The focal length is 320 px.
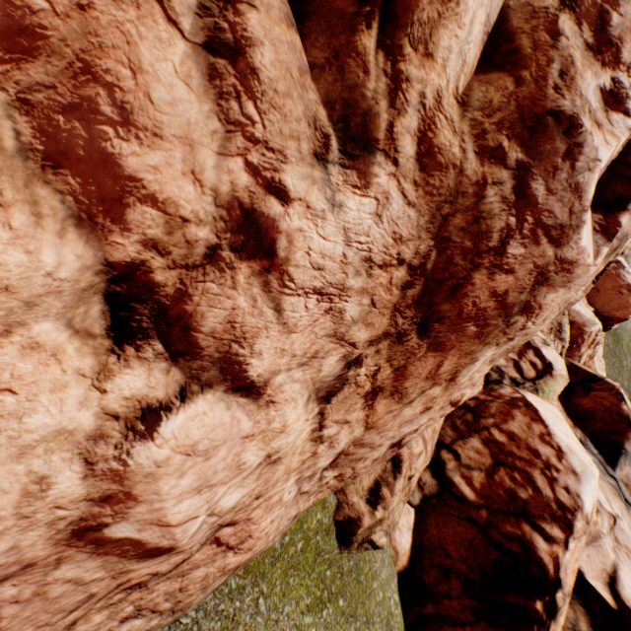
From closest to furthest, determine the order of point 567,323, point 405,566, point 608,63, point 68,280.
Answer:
point 68,280
point 608,63
point 405,566
point 567,323

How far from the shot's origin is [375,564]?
4.25 m

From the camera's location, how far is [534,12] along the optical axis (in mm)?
1982

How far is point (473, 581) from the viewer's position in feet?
15.7

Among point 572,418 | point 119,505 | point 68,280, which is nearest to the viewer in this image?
point 68,280

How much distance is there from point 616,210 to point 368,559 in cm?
462

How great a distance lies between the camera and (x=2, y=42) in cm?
117

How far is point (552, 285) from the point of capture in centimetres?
219

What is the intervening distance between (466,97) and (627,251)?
1725 centimetres

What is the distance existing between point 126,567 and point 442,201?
119 inches

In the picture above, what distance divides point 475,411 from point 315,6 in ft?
21.9

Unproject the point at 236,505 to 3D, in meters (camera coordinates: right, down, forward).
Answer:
(-0.57, 1.36, 2.26)

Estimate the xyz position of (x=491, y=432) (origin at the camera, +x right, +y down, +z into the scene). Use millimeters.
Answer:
(3303, 2193, 5922)

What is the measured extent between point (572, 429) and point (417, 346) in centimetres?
1059

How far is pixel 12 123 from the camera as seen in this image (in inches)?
49.0

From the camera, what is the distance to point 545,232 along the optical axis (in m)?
2.03

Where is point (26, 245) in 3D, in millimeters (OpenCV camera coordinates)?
(-1194, -287, 1302)

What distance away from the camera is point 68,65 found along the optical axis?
124 cm

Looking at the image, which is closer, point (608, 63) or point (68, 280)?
point (68, 280)

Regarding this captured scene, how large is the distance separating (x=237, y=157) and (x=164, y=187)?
368mm

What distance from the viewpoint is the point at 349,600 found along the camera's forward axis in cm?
378

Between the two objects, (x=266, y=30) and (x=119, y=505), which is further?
(x=119, y=505)

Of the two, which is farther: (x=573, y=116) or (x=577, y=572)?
(x=577, y=572)
